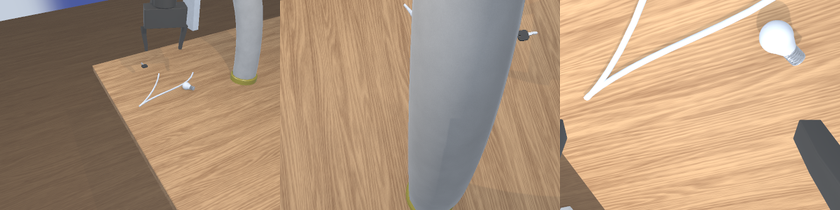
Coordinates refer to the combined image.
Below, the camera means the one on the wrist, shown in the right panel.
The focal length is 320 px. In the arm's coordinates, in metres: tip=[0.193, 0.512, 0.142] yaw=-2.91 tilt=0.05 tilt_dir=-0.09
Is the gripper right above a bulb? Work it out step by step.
Bulb: at (781, 41)
Spot straight below the gripper: (682, 6)
Error right in the image ≈ 0.078 m
Error up in the image ≈ -0.015 m
Image right, in the arm's axes = (cos(yaw), sin(yaw)) = (cos(-2.91), sin(-2.91)) = (-0.973, -0.230)
Image up, in the arm's axes = (-sin(yaw), cos(yaw)) = (0.230, -0.973)
Move = error right · image right + error up · image up = 0.078 · (-0.973, -0.230) + (-0.015) · (0.230, -0.973) = (-0.079, -0.003) m
New position = tip + move = (0.193, 0.512) + (-0.079, -0.003) = (0.114, 0.509) m
Distance to move = √((-0.079)² + (-0.003)²) = 0.079 m
Lined up (within 0.02 m)? 0.079 ≥ 0.02, so no
